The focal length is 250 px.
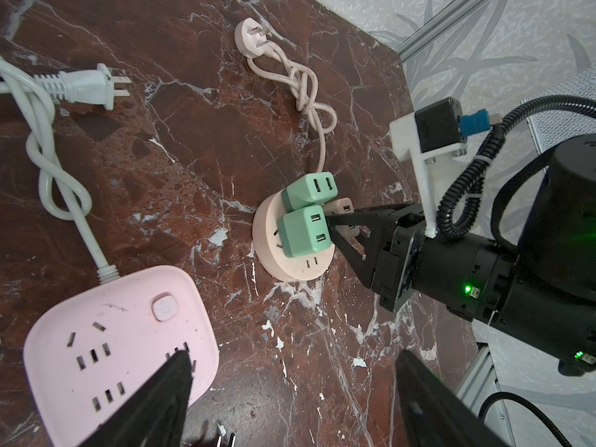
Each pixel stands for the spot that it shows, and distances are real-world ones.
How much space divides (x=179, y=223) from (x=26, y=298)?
0.348 ft

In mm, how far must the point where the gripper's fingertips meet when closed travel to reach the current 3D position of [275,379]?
191

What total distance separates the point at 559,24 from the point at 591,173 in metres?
0.61

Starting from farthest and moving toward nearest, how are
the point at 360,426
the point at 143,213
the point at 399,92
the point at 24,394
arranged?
the point at 399,92 > the point at 360,426 > the point at 143,213 > the point at 24,394

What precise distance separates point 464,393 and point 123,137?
2.205 feet

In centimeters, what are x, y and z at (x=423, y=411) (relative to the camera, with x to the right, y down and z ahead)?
(3.7, 5.2, 7.5)

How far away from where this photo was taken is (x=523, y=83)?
0.52m

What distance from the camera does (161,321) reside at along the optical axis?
0.18 meters

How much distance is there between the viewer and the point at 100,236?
190mm

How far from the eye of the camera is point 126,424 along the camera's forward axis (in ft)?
0.20

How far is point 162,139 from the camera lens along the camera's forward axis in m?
0.23

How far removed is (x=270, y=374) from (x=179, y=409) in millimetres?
189

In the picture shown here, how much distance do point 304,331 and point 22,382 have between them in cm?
22.6

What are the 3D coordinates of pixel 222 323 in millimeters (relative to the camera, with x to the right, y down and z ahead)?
(-71, 88, 235)

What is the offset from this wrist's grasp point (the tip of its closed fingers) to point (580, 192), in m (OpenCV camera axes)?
(0.127, -0.064, 0.018)

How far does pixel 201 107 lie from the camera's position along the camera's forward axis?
0.873 feet

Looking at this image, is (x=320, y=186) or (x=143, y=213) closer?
(x=143, y=213)

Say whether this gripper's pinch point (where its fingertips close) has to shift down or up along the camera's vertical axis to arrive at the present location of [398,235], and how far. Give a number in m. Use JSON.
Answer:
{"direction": "up", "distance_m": 0.043}

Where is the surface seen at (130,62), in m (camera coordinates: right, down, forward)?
(-0.155, -0.139, 0.230)

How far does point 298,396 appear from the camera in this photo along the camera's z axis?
0.27m

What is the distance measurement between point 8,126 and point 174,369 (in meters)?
0.21

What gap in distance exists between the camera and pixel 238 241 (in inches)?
10.31

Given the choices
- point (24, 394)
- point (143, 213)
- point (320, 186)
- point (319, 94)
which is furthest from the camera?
point (319, 94)

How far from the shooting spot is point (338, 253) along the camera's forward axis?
0.35 meters

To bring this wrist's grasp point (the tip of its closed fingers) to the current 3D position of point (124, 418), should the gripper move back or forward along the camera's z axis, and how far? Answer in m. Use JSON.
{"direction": "back", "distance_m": 0.031}

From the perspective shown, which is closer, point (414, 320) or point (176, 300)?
point (176, 300)

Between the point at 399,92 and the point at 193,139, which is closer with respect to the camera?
the point at 193,139
